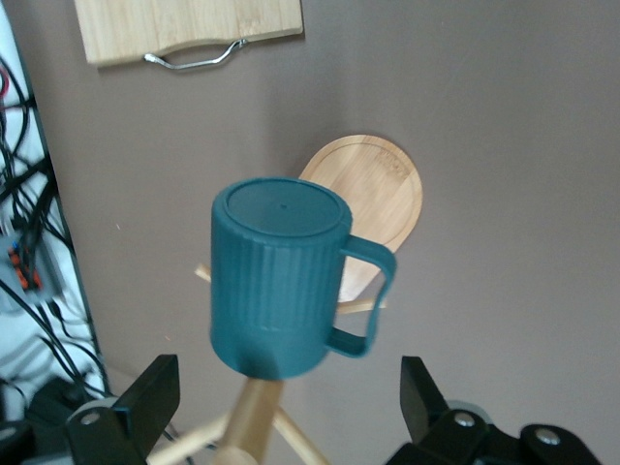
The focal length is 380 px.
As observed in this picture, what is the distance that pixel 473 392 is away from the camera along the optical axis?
46.5cm

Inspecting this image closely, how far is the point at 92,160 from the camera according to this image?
0.447 meters

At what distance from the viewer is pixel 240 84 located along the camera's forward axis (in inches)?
16.38

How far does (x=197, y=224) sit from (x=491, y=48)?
0.378 meters

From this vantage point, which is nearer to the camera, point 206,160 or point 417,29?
point 417,29

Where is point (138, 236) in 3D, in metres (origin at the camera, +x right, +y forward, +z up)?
(-0.216, 0.463, 0.000)

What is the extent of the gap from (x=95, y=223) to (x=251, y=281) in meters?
0.366

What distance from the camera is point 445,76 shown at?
0.396 m

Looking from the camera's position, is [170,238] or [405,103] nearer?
[405,103]

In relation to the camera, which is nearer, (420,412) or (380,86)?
(420,412)

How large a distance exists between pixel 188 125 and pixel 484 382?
47.1cm

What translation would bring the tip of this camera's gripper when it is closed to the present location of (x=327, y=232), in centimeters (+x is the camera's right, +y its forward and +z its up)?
(1.8, 2.3, 6.5)

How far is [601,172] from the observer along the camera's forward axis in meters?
0.401

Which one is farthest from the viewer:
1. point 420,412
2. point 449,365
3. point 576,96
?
point 449,365

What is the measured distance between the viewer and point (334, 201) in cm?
21.4

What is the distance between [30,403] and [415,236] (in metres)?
0.550

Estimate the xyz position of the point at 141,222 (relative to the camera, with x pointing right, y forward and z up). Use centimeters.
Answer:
(-21.0, 45.9, 1.8)

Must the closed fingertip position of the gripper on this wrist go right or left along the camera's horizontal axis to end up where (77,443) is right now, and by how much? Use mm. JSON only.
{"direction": "left", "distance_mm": 49}

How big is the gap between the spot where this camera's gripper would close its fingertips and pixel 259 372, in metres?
0.058

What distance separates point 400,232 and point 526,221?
5.57 inches

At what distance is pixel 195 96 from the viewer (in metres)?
0.423

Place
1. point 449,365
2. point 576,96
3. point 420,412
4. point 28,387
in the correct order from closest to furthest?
point 420,412
point 576,96
point 449,365
point 28,387

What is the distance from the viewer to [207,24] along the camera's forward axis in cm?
39.0

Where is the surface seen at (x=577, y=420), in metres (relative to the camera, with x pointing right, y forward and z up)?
(0.327, 0.459, -0.227)

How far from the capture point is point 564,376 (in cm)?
45.0

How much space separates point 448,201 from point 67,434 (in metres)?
0.401

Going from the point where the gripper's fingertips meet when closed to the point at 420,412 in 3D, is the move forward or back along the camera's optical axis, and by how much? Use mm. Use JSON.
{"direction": "back", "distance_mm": 43}
